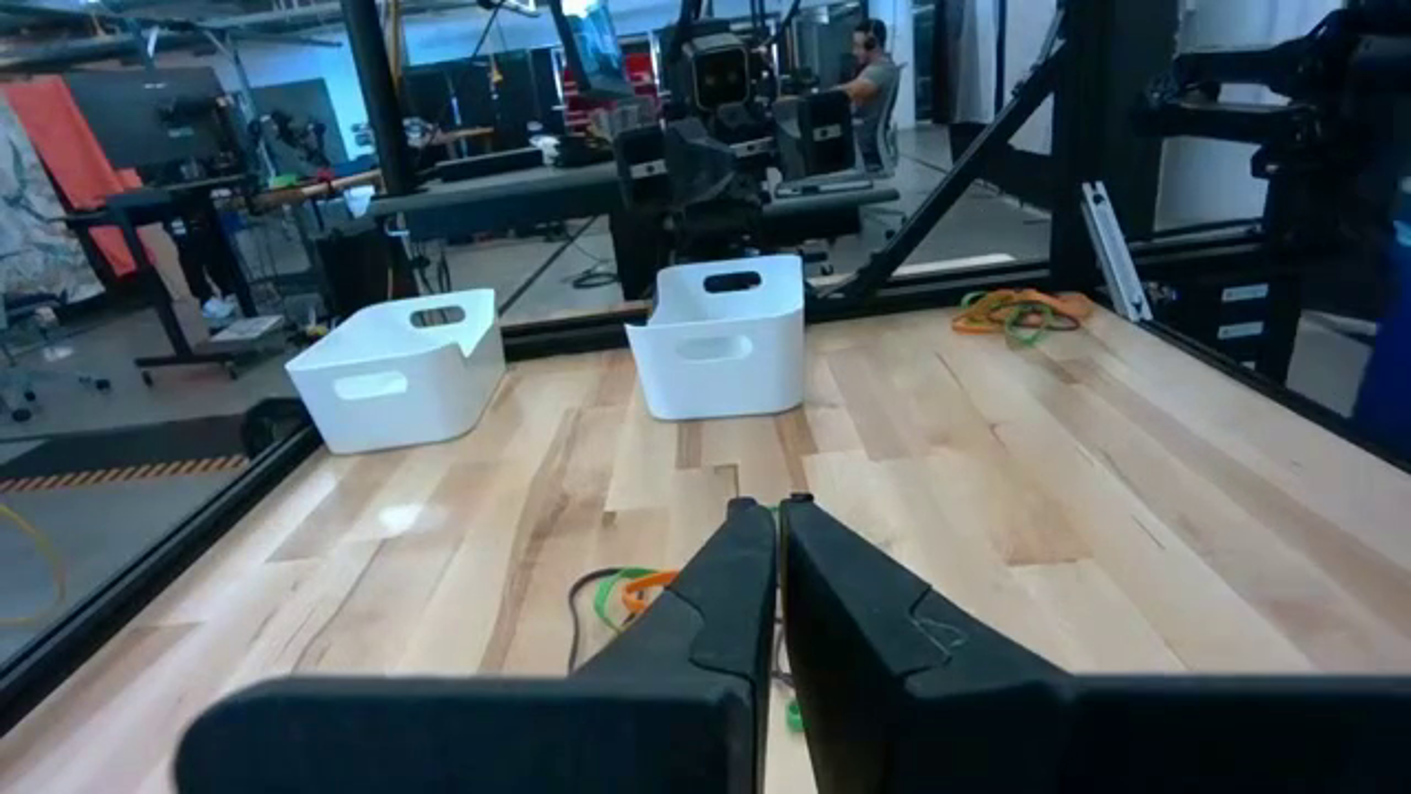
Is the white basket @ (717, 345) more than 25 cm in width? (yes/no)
No

